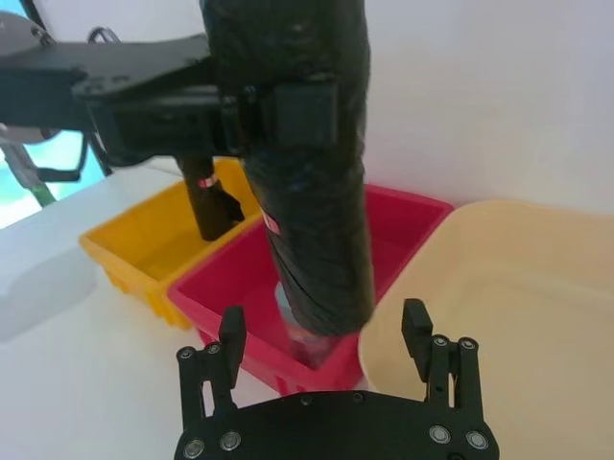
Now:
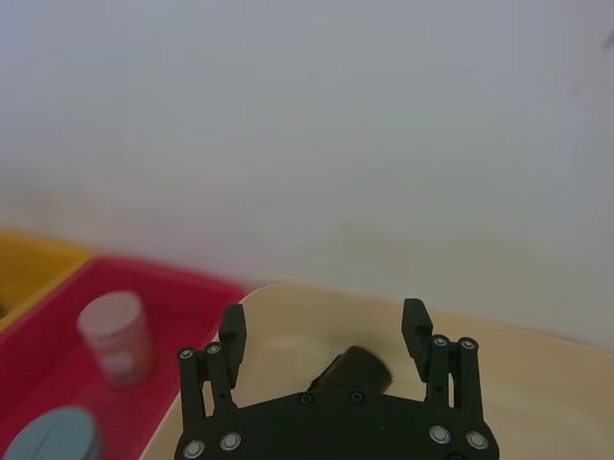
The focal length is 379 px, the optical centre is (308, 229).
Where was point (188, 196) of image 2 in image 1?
[407, 117]
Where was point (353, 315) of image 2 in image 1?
[576, 240]
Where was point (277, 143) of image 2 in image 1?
[513, 46]
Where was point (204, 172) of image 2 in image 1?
[428, 89]
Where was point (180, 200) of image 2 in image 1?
[399, 122]
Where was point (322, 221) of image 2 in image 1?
[553, 131]
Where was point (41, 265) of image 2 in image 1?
hidden
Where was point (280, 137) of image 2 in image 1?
[518, 39]
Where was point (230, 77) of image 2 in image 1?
out of view
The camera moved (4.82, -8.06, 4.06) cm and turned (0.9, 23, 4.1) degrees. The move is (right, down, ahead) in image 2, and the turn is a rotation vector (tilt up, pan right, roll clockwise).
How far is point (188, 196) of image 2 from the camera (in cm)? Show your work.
Match in image 1: (407, 117)
Lens distortion: small
Without the rotation = (407, 117) rotated by (-0.9, -23, -4.1) degrees = (244, 124)
Shift in y = 124 - 196 = -72 px
Pixels from centre = 124 - 229 = -105 px
Depth = (focal length × move down - pixels from centre × move ahead) / shift = (379 × (-8.06) - (-105) × 4.06) / (-72) = (-3054.74 - (-426.3)) / (-72) = -2628.44 / (-72) = 36.5 cm
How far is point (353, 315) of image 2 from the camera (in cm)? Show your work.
Match in image 1: (576, 240)
Lens distortion: small
Without the rotation = (576, 240) rotated by (-0.9, -23, -4.1) degrees = (391, 233)
Shift in y = 233 - 315 = -82 px
Pixels from centre = 233 - 229 = 4 px
Depth = (focal length × move down - pixels from centre × move ahead) / shift = (379 × (-8.06) - 4 × 4.06) / (-82) = (-3054.74 - 16.24) / (-82) = -3070.98 / (-82) = 37.5 cm
